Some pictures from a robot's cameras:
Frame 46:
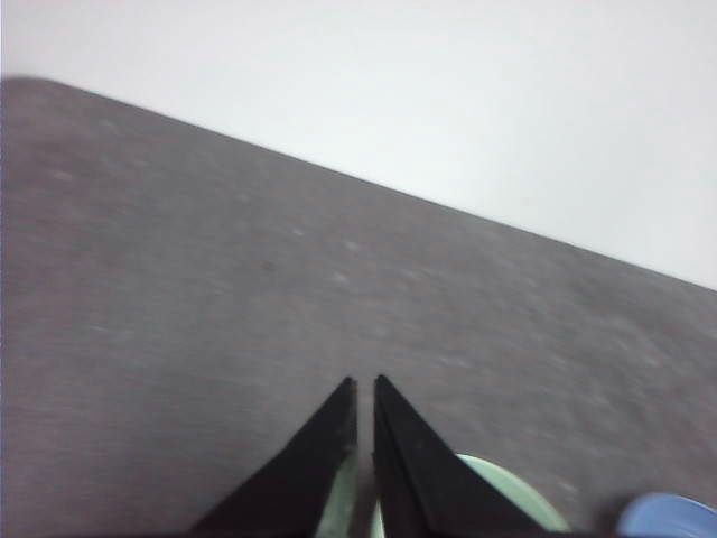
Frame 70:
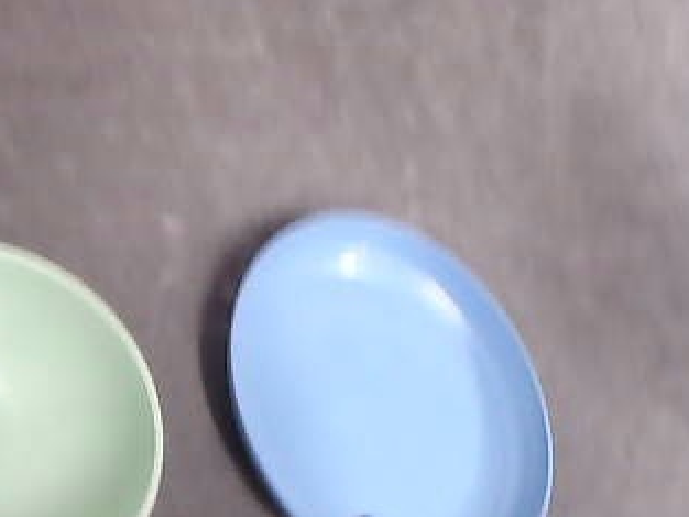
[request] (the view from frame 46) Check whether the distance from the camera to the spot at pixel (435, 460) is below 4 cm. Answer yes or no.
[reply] No.
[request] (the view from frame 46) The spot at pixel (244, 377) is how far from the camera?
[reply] 38.5 cm.
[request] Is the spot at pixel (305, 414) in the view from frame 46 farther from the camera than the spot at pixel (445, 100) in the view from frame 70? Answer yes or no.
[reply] No.
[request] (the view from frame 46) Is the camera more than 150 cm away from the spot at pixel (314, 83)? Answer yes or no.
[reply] No.
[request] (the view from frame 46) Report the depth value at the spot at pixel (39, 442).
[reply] 29.2 cm.
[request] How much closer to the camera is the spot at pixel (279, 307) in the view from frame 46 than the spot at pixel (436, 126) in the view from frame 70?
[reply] 19.0 cm.
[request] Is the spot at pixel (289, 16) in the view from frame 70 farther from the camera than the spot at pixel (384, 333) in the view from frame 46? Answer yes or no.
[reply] Yes.
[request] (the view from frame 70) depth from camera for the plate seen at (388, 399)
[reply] 51.3 cm.
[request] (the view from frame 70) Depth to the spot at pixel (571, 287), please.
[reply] 66.1 cm.
